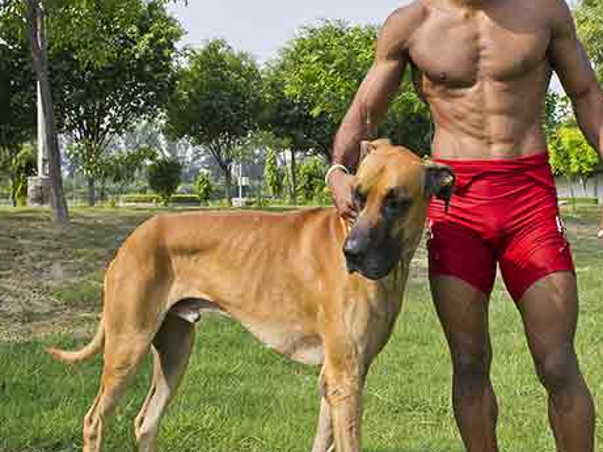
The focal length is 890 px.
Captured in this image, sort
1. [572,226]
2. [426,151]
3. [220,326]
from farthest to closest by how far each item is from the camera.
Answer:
1. [426,151]
2. [572,226]
3. [220,326]

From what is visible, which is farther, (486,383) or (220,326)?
(220,326)

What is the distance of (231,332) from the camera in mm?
9278

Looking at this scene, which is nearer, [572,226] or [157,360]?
[157,360]

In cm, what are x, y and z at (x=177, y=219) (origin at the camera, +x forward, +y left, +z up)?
(478, 65, 3)

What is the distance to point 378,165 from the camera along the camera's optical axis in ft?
11.3

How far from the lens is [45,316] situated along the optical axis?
10.7 metres

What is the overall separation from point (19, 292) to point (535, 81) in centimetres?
903

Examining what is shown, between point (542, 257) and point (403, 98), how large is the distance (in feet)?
108

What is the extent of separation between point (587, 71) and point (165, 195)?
31.1 m

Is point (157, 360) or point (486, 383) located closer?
point (486, 383)

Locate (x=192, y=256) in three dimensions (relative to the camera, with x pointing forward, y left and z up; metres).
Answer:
(4.64, 0.56, -0.16)

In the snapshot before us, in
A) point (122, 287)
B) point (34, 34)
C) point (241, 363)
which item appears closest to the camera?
point (122, 287)

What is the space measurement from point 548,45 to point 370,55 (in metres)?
33.8

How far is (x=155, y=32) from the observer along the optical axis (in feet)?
111

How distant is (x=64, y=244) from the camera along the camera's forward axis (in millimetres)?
14127

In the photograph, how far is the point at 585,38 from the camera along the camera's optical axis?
1092 inches

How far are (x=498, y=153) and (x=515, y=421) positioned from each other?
265cm

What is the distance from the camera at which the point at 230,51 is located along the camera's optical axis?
46.7 metres

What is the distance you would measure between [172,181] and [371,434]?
28.9 meters

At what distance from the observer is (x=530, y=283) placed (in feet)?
12.4

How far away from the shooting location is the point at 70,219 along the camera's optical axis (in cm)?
1751

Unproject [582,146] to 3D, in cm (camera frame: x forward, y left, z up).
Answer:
(4758, -1542, 440)
